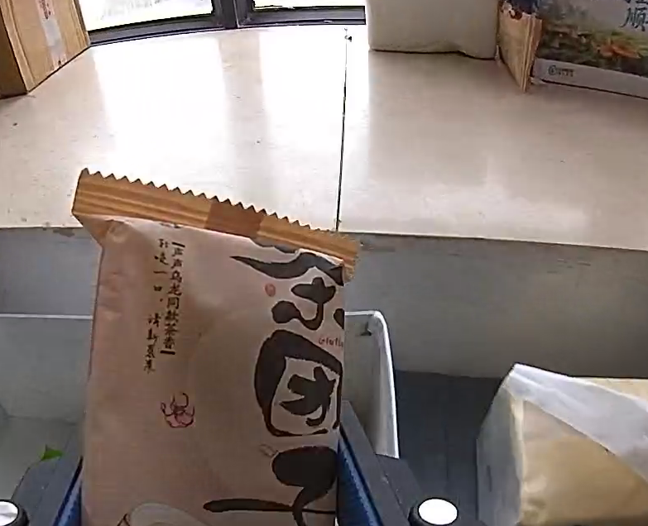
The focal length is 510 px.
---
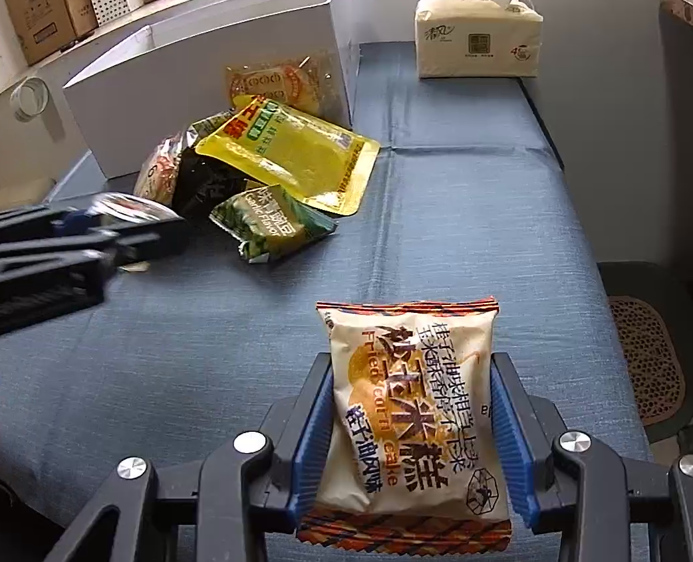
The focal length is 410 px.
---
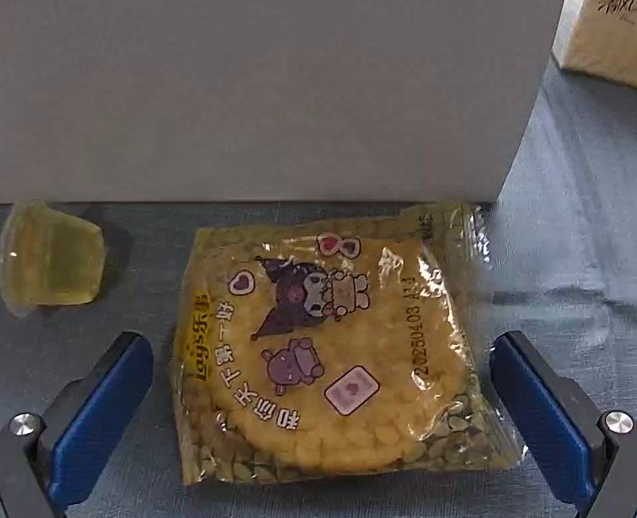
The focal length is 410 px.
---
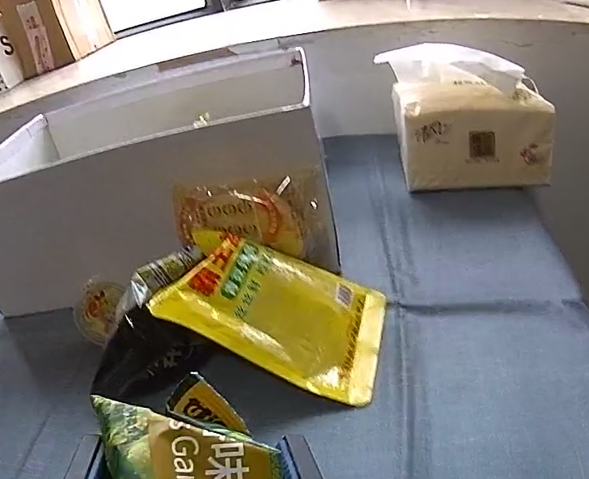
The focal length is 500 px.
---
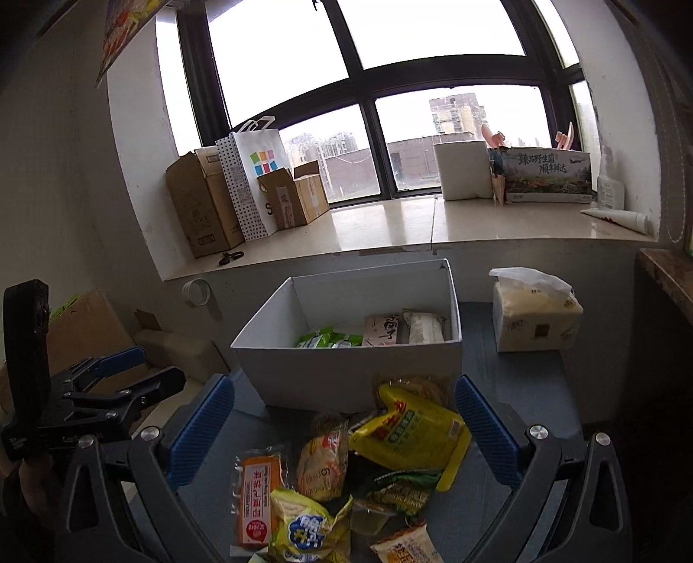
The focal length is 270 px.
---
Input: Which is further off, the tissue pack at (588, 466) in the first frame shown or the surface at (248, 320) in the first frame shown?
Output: tissue pack at (588, 466) in the first frame shown
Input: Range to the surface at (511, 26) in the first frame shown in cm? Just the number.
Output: 48.6
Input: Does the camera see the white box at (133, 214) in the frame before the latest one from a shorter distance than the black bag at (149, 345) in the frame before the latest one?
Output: no
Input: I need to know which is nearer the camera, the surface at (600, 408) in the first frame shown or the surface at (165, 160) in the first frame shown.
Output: surface at (600, 408) in the first frame shown
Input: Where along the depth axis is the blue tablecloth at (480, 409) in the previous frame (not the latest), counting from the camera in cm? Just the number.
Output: 23.0
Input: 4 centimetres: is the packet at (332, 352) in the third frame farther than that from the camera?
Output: yes
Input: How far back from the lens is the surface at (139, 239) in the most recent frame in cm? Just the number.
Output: 76.7
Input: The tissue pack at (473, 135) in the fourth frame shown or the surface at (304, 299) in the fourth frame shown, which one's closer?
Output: surface at (304, 299) in the fourth frame shown
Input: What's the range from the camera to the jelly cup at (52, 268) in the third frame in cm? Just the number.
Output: 12.5
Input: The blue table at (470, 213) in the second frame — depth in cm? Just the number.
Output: 25.4
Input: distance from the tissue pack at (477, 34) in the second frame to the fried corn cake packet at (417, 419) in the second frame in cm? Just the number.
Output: 39.9
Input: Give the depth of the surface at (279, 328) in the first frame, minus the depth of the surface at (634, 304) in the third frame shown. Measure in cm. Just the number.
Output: -2.5
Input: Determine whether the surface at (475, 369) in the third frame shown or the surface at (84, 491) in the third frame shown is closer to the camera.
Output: surface at (84, 491) in the third frame shown
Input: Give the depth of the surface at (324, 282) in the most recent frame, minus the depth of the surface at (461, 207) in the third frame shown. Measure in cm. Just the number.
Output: 34.5
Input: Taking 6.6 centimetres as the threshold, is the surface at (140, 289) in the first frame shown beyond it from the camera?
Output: yes
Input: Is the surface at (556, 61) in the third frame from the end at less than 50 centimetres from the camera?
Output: yes
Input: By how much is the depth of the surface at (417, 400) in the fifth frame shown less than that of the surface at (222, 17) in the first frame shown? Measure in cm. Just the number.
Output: 49.0
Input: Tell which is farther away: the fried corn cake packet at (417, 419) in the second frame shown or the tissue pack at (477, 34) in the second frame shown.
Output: tissue pack
